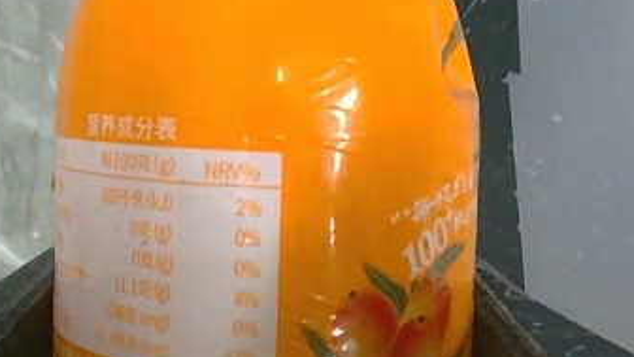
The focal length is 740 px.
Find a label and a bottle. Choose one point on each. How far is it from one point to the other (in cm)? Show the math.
Label: pixel (168, 231), depth ~ 8.3 cm
Bottle: pixel (265, 167), depth ~ 8.1 cm
Gap across the image ~ 1.3 cm
Depth gap = 8.3 - 8.1 = 0.2 cm
Distance = sqrt(gap across the image**2 + depth gap**2) = sqrt(1.3**2 + 0.2**2) = 1.3 cm
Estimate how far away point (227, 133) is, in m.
0.08
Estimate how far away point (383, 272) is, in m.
0.09
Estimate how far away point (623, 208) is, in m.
0.40
